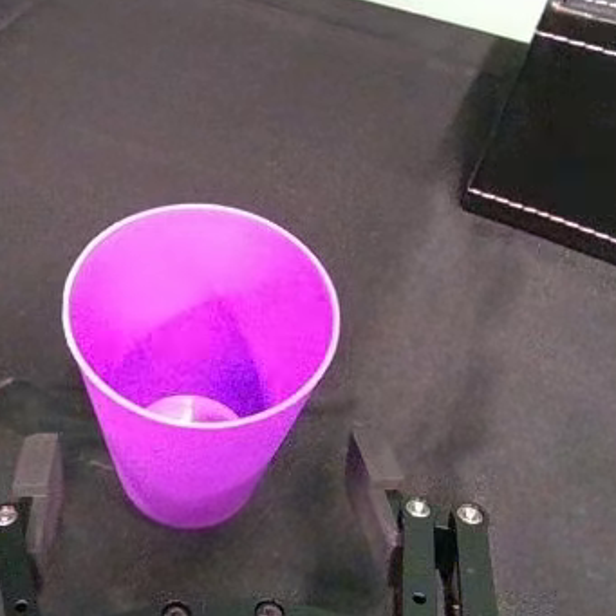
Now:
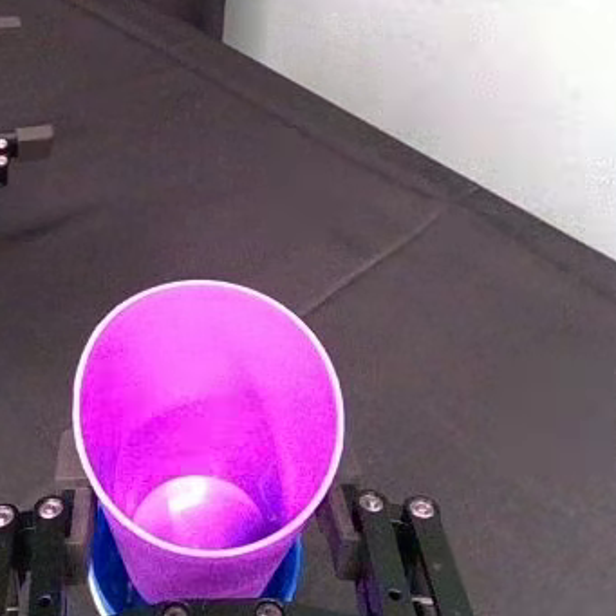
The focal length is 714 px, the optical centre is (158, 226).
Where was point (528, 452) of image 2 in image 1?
[171, 136]
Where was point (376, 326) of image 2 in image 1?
[15, 71]
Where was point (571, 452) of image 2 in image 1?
[213, 125]
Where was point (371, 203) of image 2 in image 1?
out of view
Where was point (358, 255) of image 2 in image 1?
out of view
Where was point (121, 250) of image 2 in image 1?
out of view
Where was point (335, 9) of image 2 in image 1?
out of view
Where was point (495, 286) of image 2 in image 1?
[136, 12]
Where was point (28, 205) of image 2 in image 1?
out of view
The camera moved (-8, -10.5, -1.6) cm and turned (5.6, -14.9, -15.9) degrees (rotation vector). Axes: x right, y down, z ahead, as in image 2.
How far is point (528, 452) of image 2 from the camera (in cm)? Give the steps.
In image 1: (171, 136)
Lens distortion: small
Corrected for the turn = (171, 136) rotated by (-5.6, 14.9, 15.9) degrees = (375, 237)
Shift in y = 237 − 452 = -215 px
Pixels from centre = 237 − 226 = 11 px
Depth = (focal length × move down − pixels from centre × move ahead) / shift = (714 × (-10.5) − 11 × (-1.6)) / (-215) = (-7497 − (-17.6)) / (-215) = -7479.4 / (-215) = 34.8 cm
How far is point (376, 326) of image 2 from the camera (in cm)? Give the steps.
In image 1: (15, 71)
Lens distortion: small
Corrected for the turn = (15, 71) rotated by (-5.6, 14.9, 15.9) degrees = (238, 137)
Shift in y = 137 − 326 = -189 px
Pixels from centre = 137 − 226 = -89 px
Depth = (focal length × move down − pixels from centre × move ahead) / shift = (714 × (-10.5) − (-89) × (-1.6)) / (-189) = (-7497 − 142.4) / (-189) = -7639.4 / (-189) = 40.4 cm
